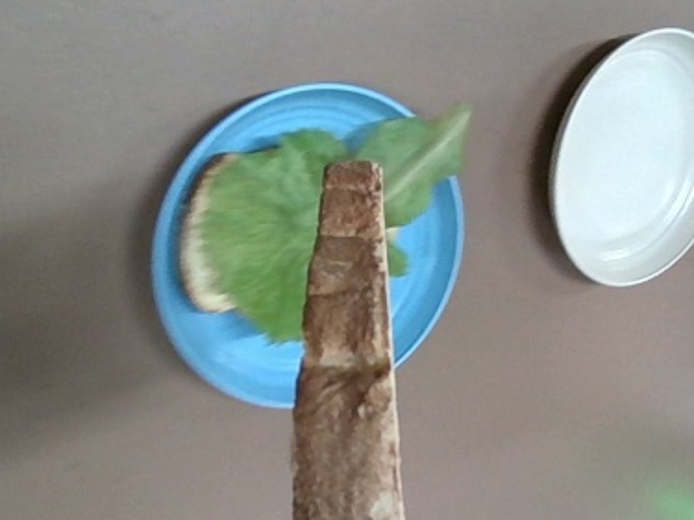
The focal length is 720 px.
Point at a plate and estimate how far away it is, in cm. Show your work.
Position in the image: (648, 130)
Edge pixels: (611, 283), (674, 28)
Span in the image = √((674 − 611)² + (283 − 28)²) = 263 px
Actual span ≈ 19.7 cm
Depth = focal length × actual span ÷ span in the image = 720 × 19.7 ÷ 263 = 53.9 cm
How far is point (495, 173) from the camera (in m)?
0.509
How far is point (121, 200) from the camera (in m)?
0.382
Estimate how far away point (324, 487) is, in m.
0.120
